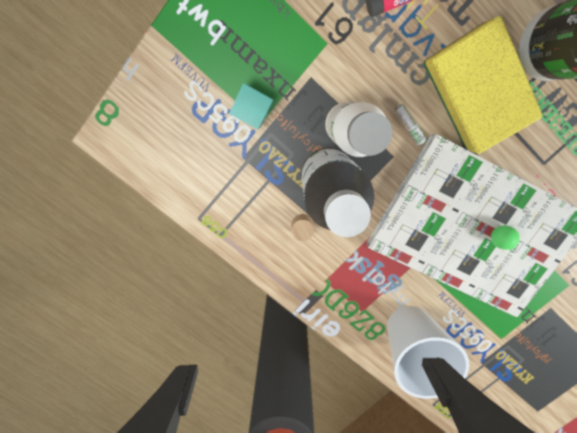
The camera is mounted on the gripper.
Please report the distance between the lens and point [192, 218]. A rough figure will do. about 0.40 metres
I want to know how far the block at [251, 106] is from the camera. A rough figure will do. about 0.33 metres
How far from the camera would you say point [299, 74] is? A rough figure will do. about 0.35 metres
